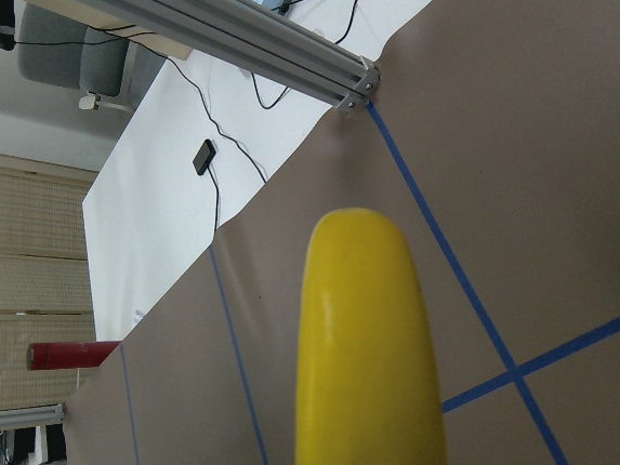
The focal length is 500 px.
I want to know how far pixel (589, 416) is from the camera. Give it in millimetres.
Answer: 401
What is the depth value of pixel (397, 26)? Give it in millimetres.
Answer: 742
I need the depth offset of pixel (80, 71) relative to pixel (559, 49), please. Give it in millimetres.
Answer: 1820
Could you work out the distance between pixel (342, 225) and pixel (559, 49)? Give it in millimetres.
Answer: 407
Work out how far pixel (549, 437) is from the camera's viewpoint. Give it in millimetres.
Answer: 423
Depth order question: does pixel (447, 297) come after pixel (342, 225) going away from the camera? (yes/no)
Answer: Yes.
